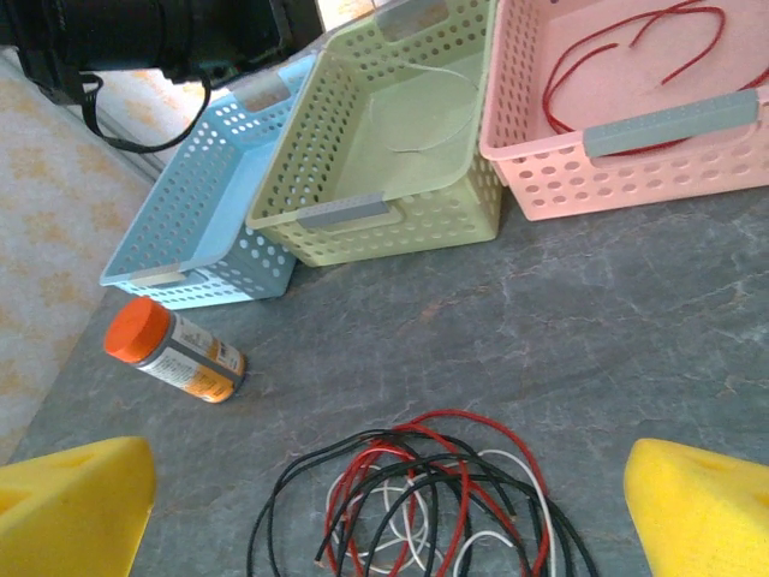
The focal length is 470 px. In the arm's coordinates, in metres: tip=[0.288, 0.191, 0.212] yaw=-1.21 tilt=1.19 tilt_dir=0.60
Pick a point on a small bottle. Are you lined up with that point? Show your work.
Small bottle: pixel (148, 335)
Spot straight below the gripper: (598, 574)
Error right in the picture: about -0.263 m
Error up in the picture: about 0.161 m
Picture right, in the arm's axes = (cos(yaw), sin(yaw)) = (cos(-1.21), sin(-1.21)) = (0.353, -0.936)
Picture up, in the arm's axes = (-sin(yaw), cos(yaw)) = (0.936, 0.353)
Move = error right * picture right + error up * picture up = -0.263 * (0.353, -0.936) + 0.161 * (0.936, 0.353) = (0.058, 0.303) m
Target = tip + move = (0.288, 0.191) + (0.058, 0.303) = (0.346, 0.494) m
Length of the move = sqrt(0.058^2 + 0.303^2) = 0.309 m
Lined up (within 0.02 m)? 0.309 >= 0.02, so no
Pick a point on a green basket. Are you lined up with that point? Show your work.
Green basket: pixel (445, 189)
Spot straight below the gripper: (598, 574)
Error right in the picture: about -0.025 m
Error up in the picture: about 0.218 m
Picture right, in the arm's axes = (cos(yaw), sin(yaw)) = (cos(-1.21), sin(-1.21)) = (0.353, -0.936)
Picture up, in the arm's axes = (-sin(yaw), cos(yaw)) = (0.936, 0.353)
Move = error right * picture right + error up * picture up = -0.025 * (0.353, -0.936) + 0.218 * (0.936, 0.353) = (0.195, 0.100) m
Target = tip + move = (0.288, 0.191) + (0.195, 0.100) = (0.483, 0.291) m
Length of the move = sqrt(0.195^2 + 0.100^2) = 0.219 m
Lined up (within 0.02 m)? 0.219 >= 0.02, so no
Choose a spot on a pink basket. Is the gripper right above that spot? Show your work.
Pink basket: pixel (565, 174)
Spot straight below the gripper: (598, 574)
Error right in the picture: about 0.049 m, after correcting for the viewing angle (in raw pixels, the point is left of the landing spot)
Error up in the picture: about 0.212 m
Picture right, in the arm's axes = (cos(yaw), sin(yaw)) = (cos(-1.21), sin(-1.21)) = (0.353, -0.936)
Picture up, in the arm's axes = (-sin(yaw), cos(yaw)) = (0.936, 0.353)
Move = error right * picture right + error up * picture up = 0.049 * (0.353, -0.936) + 0.212 * (0.936, 0.353) = (0.216, 0.029) m
Target = tip + move = (0.288, 0.191) + (0.216, 0.029) = (0.504, 0.220) m
Length of the move = sqrt(0.216^2 + 0.029^2) = 0.218 m
Lined up (within 0.02 m)? 0.218 >= 0.02, so no
